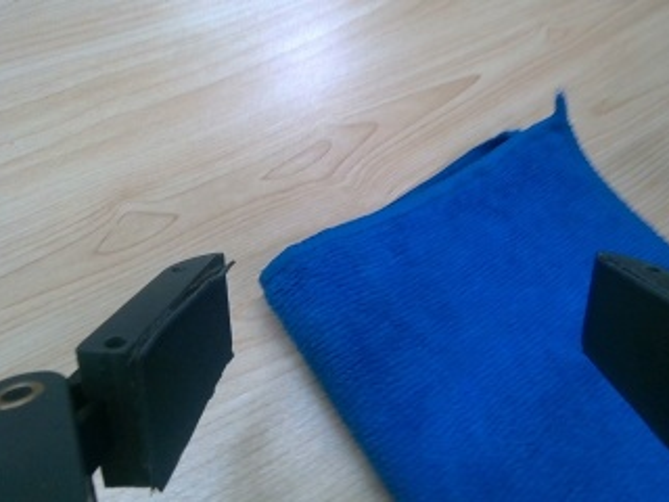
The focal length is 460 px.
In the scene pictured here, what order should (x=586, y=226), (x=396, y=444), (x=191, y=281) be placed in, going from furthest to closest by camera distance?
(x=586, y=226)
(x=396, y=444)
(x=191, y=281)

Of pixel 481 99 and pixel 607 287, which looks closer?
pixel 607 287

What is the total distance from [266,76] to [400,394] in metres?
0.166

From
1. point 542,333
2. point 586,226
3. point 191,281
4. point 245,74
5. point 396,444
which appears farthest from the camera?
point 245,74

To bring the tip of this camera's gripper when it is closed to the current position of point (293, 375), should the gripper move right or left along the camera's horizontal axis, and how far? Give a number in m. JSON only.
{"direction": "left", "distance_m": 0.029}

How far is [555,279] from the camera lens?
0.560ft

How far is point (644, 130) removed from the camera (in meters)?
0.228

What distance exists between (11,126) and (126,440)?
0.606 ft

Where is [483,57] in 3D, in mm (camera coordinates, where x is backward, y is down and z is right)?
(-249, -108, 84)

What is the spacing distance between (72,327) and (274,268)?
71 millimetres

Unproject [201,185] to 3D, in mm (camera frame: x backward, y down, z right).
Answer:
(-188, -27, -54)

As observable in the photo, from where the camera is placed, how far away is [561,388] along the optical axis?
0.485ft

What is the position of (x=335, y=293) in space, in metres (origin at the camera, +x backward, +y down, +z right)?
(-0.146, 0.014, 0.001)

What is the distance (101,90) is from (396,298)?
0.166m

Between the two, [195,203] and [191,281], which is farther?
[195,203]

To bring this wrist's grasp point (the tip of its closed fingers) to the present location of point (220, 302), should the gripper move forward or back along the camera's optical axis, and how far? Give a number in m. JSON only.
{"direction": "back", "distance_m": 0.018}

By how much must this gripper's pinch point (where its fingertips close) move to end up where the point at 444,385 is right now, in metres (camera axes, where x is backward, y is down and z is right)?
(-0.030, 0.036, 0.020)

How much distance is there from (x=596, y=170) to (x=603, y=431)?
0.110 metres

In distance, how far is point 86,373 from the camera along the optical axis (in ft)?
0.215

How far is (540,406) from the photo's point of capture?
0.473 ft

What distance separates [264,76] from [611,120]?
0.181 m

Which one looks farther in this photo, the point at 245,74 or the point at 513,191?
the point at 245,74

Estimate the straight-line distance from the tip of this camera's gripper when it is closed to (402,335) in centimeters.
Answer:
4.0

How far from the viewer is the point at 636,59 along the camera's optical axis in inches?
10.27

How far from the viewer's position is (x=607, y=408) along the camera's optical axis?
14.4 cm

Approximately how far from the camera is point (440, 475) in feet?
0.425

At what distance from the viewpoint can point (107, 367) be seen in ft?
0.213
